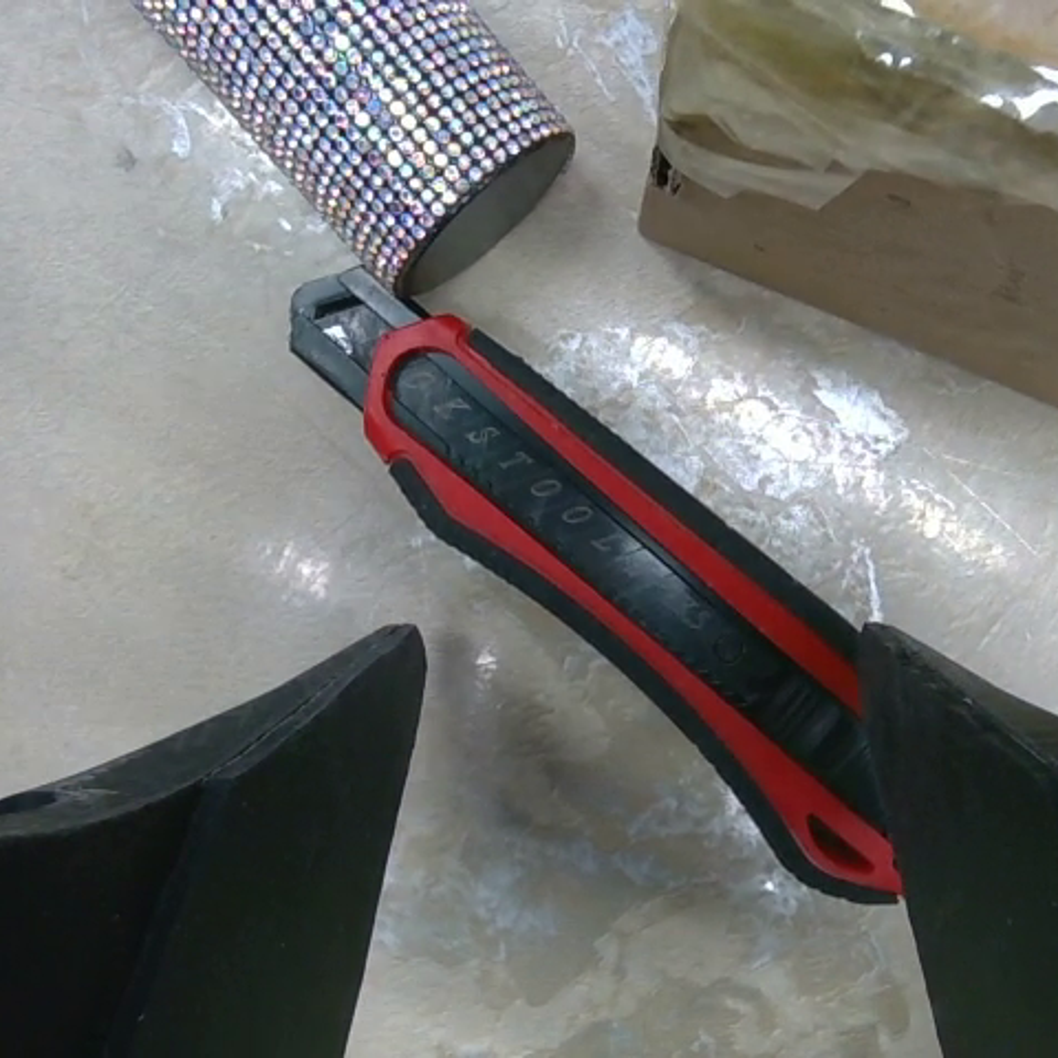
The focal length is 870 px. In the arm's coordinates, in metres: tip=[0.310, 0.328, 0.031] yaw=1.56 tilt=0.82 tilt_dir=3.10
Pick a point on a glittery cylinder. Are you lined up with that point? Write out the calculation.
Glittery cylinder: pixel (395, 111)
Going straight down, the gripper lands at: (637, 645)
Error right in the picture ≈ -0.035 m
Error up in the picture ≈ 0.080 m
Picture right, in the arm's axes = (cos(yaw), sin(yaw)) = (cos(1.56), sin(1.56)) = (0.011, 1.000)
Picture up, in the arm's axes = (-sin(yaw), cos(yaw)) = (-1.000, 0.011)
Move = error right × picture right + error up × picture up = -0.035 × (0.011, 1.000) + 0.080 × (-1.000, 0.011) = (-0.080, -0.034) m
New position = tip + move = (0.310, 0.328) + (-0.080, -0.034) = (0.230, 0.294) m
Distance to move = √((-0.080)² + (-0.034)²) = 0.087 m
Lined up (within 0.02 m)? 0.087 ≥ 0.02, so no
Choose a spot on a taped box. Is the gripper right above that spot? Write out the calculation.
Taped box: pixel (992, 208)
Going straight down, the gripper lands at: (637, 645)
Error right in the picture ≈ 0.032 m
Error up in the picture ≈ 0.054 m
Picture right, in the arm's axes = (cos(yaw), sin(yaw)) = (cos(1.56), sin(1.56)) = (0.011, 1.000)
Picture up, in the arm's axes = (-sin(yaw), cos(yaw)) = (-1.000, 0.011)
Move = error right × picture right + error up × picture up = 0.032 × (0.011, 1.000) + 0.054 × (-1.000, 0.011) = (-0.054, 0.033) m
New position = tip + move = (0.310, 0.328) + (-0.054, 0.033) = (0.256, 0.361) m
Distance to move = √((-0.054)² + 0.033²) = 0.063 m
Lined up (within 0.02 m)? 0.063 ≥ 0.02, so no
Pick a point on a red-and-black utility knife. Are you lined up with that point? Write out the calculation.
Red-and-black utility knife: pixel (503, 463)
Going straight down, the gripper lands at: (637, 645)
Error right in the picture ≈ -0.022 m
Error up in the picture ≈ 0.032 m
Picture right, in the arm's axes = (cos(yaw), sin(yaw)) = (cos(1.56), sin(1.56)) = (0.011, 1.000)
Picture up, in the arm's axes = (-sin(yaw), cos(yaw)) = (-1.000, 0.011)
Move = error right × picture right + error up × picture up = -0.022 × (0.011, 1.000) + 0.032 × (-1.000, 0.011) = (-0.032, -0.022) m
New position = tip + move = (0.310, 0.328) + (-0.032, -0.022) = (0.278, 0.306) m
Distance to move = √((-0.032)² + (-0.022)²) = 0.039 m
Lined up (within 0.02 m)? 0.039 ≥ 0.02, so no
